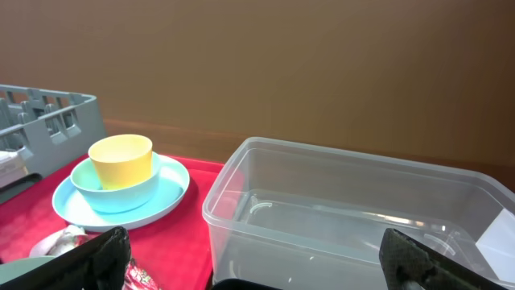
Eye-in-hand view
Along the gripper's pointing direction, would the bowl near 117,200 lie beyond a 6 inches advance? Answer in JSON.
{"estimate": true}
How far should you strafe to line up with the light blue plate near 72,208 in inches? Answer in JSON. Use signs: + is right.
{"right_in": -9.8}
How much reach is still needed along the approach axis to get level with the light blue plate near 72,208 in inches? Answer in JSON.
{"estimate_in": 8.3}
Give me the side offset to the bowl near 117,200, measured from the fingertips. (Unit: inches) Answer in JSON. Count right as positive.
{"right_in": -6.9}
